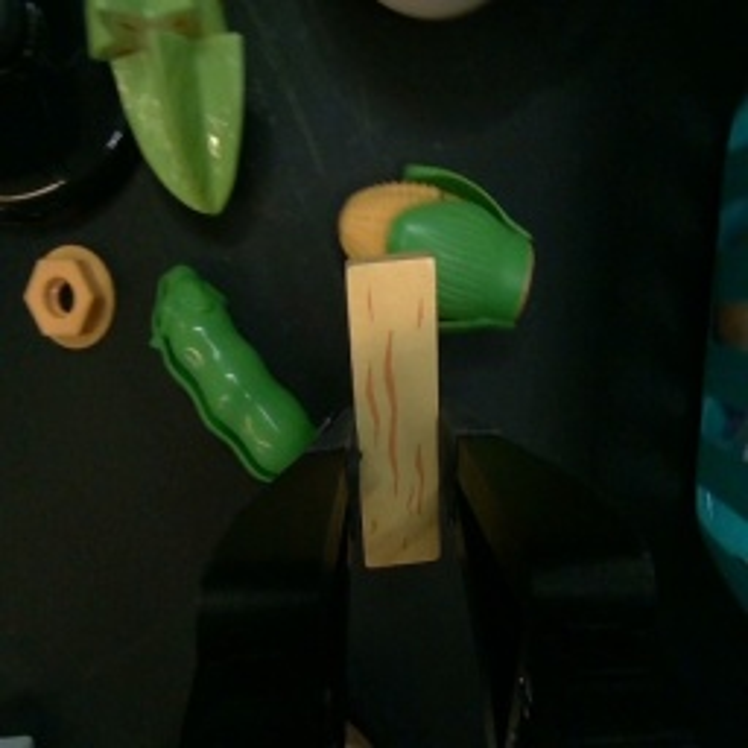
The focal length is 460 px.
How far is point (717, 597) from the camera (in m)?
0.228
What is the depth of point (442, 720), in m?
0.221
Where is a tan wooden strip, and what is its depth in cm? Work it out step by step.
Location: (390, 302)
Edge pixels: (359, 413), (438, 409)
Apparent size = sqrt((438 - 359)^2 + (413 - 409)^2) = 79 px
Actual size: about 2.1 cm
Distance = focal length * actual size / apparent size = 460 * 2.1 / 79 = 12.2 cm
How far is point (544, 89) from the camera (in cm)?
20.5
